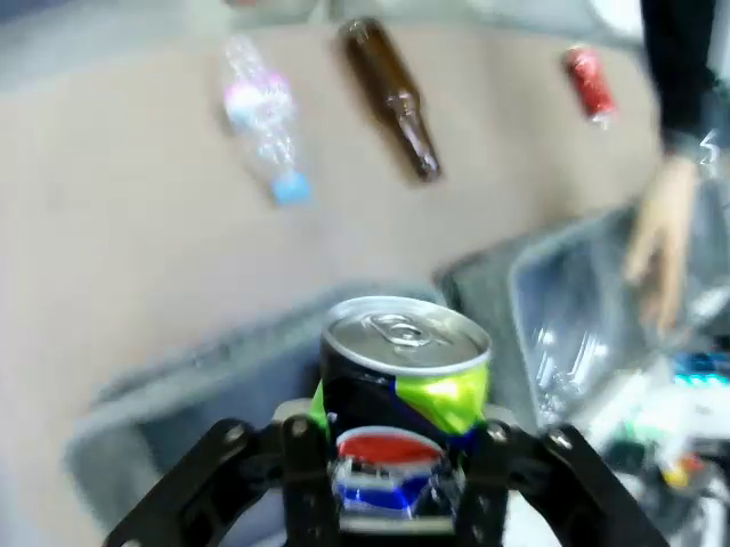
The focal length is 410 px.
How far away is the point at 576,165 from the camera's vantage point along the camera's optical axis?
21.58 inches

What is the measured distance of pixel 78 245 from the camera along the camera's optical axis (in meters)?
0.302

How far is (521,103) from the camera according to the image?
0.521 metres

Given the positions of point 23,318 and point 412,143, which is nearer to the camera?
point 23,318

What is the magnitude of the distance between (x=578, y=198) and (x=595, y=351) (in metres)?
0.220

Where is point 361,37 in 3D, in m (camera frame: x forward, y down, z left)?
(0.388, -0.258, 0.004)

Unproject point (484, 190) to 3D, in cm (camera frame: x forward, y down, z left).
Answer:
(46.9, -10.5, -14.1)

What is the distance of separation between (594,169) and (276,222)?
0.500 meters

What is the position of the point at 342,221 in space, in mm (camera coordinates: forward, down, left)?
(398, -56, 21)

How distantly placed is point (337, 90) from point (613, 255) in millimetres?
419

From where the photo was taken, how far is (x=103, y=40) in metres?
1.077

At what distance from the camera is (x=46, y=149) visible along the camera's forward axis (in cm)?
29.4

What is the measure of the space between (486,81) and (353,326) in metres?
0.499

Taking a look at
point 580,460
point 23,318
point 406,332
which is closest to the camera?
point 580,460

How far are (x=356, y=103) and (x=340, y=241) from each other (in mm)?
156

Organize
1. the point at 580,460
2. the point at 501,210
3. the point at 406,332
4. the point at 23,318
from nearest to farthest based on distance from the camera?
1. the point at 580,460
2. the point at 406,332
3. the point at 23,318
4. the point at 501,210

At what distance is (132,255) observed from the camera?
321mm

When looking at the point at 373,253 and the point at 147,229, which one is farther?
the point at 373,253

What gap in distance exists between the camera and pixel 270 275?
0.365m

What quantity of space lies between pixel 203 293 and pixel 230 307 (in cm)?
2.7

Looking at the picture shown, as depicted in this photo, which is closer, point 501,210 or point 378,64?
point 378,64

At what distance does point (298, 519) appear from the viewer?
0.077 metres

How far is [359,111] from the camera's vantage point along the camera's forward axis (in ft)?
1.380
